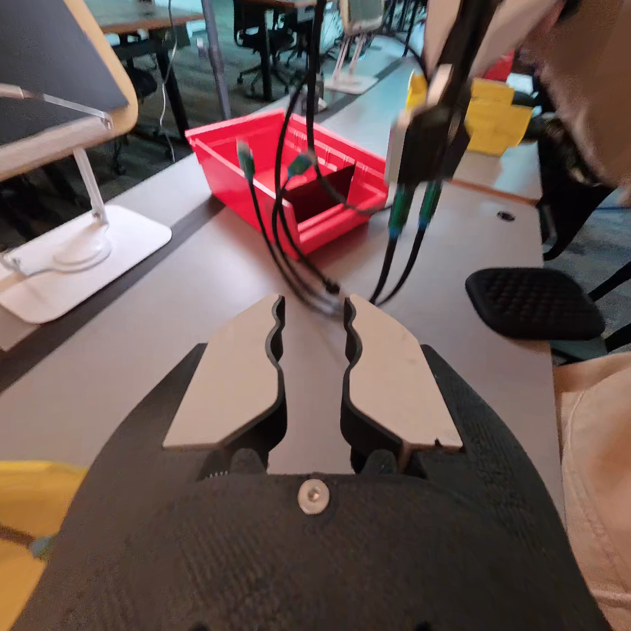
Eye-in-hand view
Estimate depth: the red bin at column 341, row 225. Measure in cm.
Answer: 42.2 cm
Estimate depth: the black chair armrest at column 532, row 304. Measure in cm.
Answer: 37.4 cm
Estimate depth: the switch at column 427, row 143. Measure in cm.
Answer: 16.2 cm
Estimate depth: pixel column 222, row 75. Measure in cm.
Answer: 63.7 cm
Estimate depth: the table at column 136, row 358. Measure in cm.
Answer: 31.4 cm
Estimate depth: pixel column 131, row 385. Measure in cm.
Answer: 29.6 cm
